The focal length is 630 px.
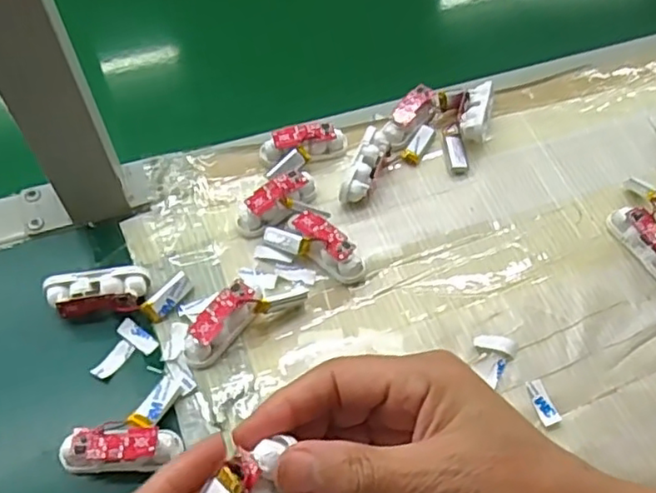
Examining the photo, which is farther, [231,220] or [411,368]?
[231,220]

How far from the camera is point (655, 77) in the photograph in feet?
1.689

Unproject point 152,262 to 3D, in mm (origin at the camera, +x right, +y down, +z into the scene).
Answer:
(-114, 11, 410)

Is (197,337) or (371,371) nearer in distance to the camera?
(371,371)

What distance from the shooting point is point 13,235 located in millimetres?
424

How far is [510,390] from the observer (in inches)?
14.45

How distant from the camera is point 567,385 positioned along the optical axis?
367 millimetres

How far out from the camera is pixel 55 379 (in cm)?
37.4

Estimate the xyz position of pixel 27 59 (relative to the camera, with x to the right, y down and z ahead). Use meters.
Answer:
(-0.153, -0.095, 0.323)

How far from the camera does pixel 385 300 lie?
15.69 inches

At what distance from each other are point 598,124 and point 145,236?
347mm

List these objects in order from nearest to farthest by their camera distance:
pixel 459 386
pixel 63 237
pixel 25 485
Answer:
pixel 459 386
pixel 25 485
pixel 63 237

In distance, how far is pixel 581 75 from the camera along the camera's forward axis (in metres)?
0.518

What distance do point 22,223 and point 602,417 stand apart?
1.254 ft

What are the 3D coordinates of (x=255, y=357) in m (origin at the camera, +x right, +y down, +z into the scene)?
(-0.043, 0.066, 0.376)

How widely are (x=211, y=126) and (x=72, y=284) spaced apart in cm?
127.0

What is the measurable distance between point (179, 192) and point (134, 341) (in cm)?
11.1

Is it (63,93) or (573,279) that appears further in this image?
(573,279)

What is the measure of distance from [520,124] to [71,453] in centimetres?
37.5

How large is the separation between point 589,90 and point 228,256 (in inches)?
12.53

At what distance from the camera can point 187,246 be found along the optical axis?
418 mm

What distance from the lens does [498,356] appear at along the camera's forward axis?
0.375m

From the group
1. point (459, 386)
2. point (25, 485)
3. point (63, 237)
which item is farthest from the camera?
point (63, 237)
